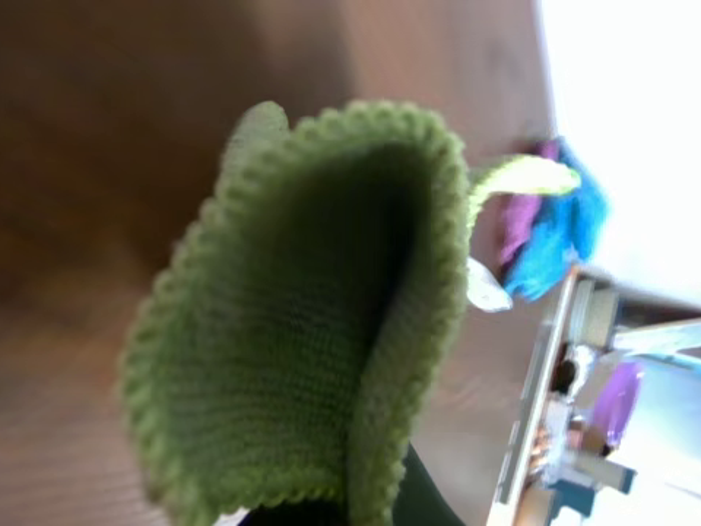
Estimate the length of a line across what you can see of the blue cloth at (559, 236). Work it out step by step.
Physical size ≈ 14.1 cm
Edge pixels: (536, 298), (586, 170)
Size in pixels = √((586 - 536)² + (298 - 170)²) = 137 px
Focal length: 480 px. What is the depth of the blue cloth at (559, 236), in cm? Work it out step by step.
Distance from the camera = focal length · physical size / size in pixels = 480 · 14.1 / 137 = 49.4 cm
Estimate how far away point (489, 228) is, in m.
0.420
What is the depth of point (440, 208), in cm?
6.6
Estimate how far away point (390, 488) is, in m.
0.064
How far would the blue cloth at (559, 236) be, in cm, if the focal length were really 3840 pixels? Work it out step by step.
Distance from the camera = focal length · physical size / size in pixels = 3840 · 14.1 / 137 = 395.2 cm
